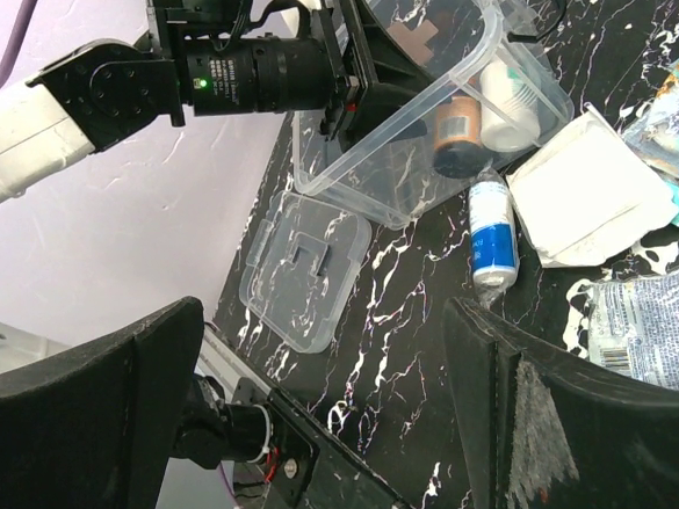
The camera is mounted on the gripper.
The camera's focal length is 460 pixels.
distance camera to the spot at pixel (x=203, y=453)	469 millimetres.
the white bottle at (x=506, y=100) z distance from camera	324 millimetres.
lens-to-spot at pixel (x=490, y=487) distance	103 millimetres.
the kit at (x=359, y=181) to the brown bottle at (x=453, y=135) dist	91 millimetres.
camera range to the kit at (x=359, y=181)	406 millimetres.
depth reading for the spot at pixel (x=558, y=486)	71 millimetres.
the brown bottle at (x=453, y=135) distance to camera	360 millimetres.
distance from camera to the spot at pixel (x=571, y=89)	364 millimetres.
